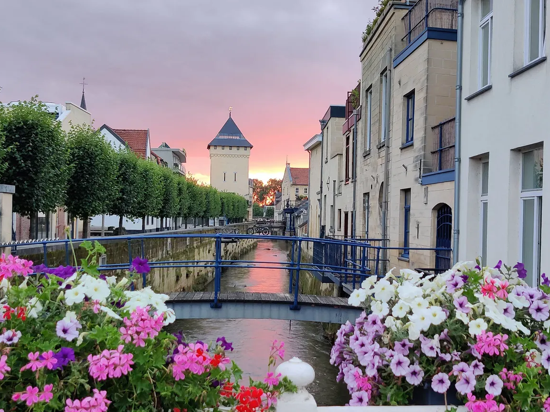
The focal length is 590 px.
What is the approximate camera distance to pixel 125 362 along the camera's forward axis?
1.72 meters

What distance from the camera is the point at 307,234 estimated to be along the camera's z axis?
126 ft

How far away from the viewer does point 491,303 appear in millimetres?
2170

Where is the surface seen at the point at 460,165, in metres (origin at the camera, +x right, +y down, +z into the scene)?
(2.80, -0.61, 8.81)

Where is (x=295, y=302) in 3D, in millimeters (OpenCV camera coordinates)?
(286, 1314, 8050)

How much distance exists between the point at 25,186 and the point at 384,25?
8873 millimetres

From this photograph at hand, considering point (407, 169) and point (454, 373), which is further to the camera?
point (407, 169)

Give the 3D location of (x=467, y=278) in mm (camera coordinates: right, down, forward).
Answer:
(802, 304, 2443)

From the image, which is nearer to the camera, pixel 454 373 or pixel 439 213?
pixel 454 373

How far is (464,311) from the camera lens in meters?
2.20

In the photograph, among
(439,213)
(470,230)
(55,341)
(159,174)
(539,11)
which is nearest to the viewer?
(55,341)

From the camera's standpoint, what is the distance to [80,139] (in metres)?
17.5

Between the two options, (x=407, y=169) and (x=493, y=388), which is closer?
(x=493, y=388)

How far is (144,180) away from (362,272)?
17.5 m

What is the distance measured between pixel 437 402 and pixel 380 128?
40.8 ft

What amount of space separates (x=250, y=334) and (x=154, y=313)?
14.1 meters

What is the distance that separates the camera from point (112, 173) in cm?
1857

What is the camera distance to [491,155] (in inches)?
304

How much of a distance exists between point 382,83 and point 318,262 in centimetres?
559

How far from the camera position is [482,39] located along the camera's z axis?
8449 mm

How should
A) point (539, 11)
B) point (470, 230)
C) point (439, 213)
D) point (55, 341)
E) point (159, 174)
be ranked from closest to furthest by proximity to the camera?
point (55, 341) < point (539, 11) < point (470, 230) < point (439, 213) < point (159, 174)

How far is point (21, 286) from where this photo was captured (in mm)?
2064

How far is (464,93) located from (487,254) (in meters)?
2.49
